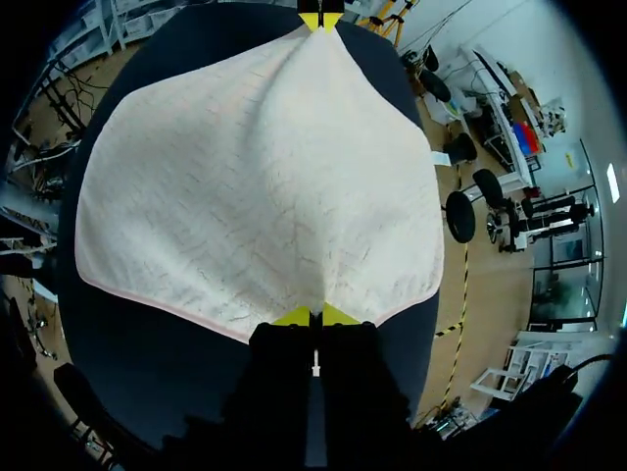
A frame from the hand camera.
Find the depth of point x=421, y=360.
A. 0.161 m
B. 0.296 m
B
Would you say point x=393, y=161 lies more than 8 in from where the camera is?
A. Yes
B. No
A
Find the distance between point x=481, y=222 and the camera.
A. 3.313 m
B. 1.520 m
B
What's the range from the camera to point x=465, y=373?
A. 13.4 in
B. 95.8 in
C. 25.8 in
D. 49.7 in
D
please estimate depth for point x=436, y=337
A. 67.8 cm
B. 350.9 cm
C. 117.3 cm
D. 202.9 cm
C
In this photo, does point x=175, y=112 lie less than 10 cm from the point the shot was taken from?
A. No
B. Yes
A
